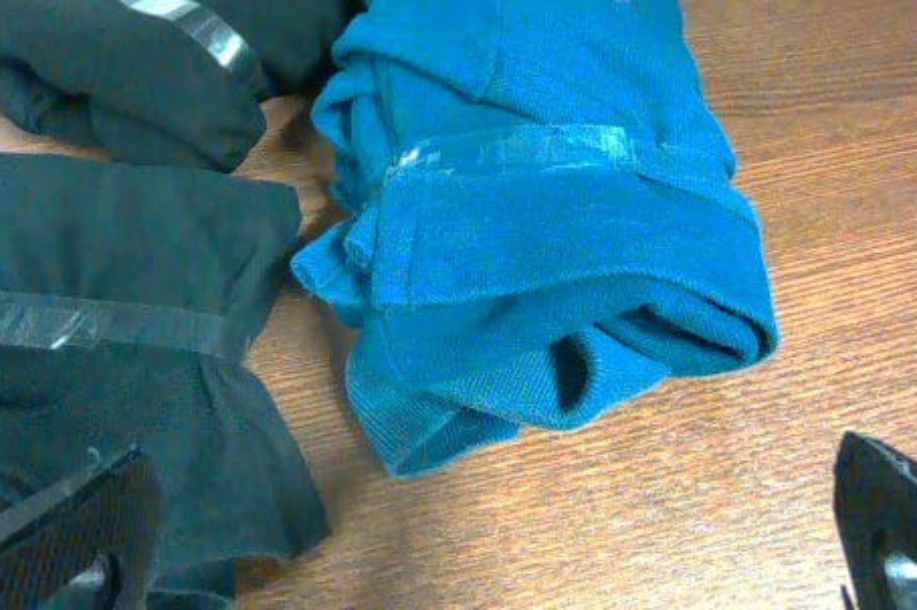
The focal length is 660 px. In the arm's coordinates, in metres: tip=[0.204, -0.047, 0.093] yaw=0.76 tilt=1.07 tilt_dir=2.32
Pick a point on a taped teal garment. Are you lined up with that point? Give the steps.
Taped teal garment: pixel (542, 263)
Going straight down, the gripper lands at: (468, 598)
Gap right in the image ≈ 0.018 m
Gap up in the image ≈ 0.067 m
Image right, in the arm's axes = (cos(yaw), sin(yaw)) = (cos(0.76), sin(0.76)) = (0.725, 0.689)
Image up, in the arm's axes = (-sin(yaw), cos(yaw)) = (-0.689, 0.725)
Move = gap right * image right + gap up * image up = 0.018 * (0.725, 0.689) + 0.067 * (-0.689, 0.725) = (-0.033, 0.061) m
Goal = tip + move = (0.204, -0.047) + (-0.033, 0.061) = (0.171, 0.014) m
Distance to move = sqrt((-0.033)^2 + 0.061^2) = 0.069 m
Lined up (within 0.02 m)? 0.069 >= 0.02, so no
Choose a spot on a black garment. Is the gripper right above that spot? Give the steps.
Black garment: pixel (124, 57)
Going straight down, the gripper lands at: (468, 598)
Gap right in the image ≈ -0.122 m
Gap up in the image ≈ 0.162 m
Image right, in the arm's axes = (cos(yaw), sin(yaw)) = (cos(0.76), sin(0.76)) = (0.725, 0.689)
Image up, in the arm's axes = (-sin(yaw), cos(yaw)) = (-0.689, 0.725)
Move = gap right * image right + gap up * image up = -0.122 * (0.725, 0.689) + 0.162 * (-0.689, 0.725) = (-0.200, 0.033) m
Goal = tip + move = (0.204, -0.047) + (-0.200, 0.033) = (0.004, -0.014) m
Distance to move = sqrt((-0.200)^2 + 0.033^2) = 0.203 m
Lined up (within 0.02 m)? 0.203 >= 0.02, so no
